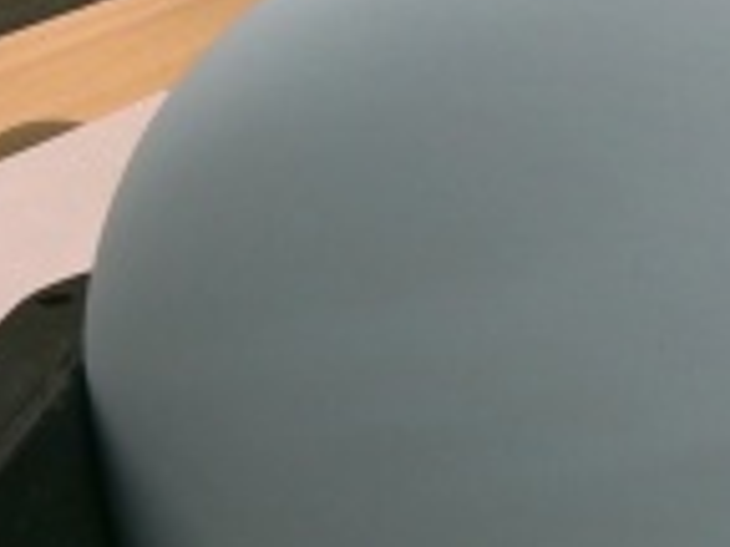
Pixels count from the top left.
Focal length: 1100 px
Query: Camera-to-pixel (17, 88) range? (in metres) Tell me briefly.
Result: Around 0.485 m.
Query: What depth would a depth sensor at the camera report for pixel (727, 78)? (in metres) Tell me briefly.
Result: 0.067 m, roughly.
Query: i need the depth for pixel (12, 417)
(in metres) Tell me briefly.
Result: Pixel (12, 417) sits about 0.078 m away.
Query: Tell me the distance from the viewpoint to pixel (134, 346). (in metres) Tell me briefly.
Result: Looks like 0.079 m.
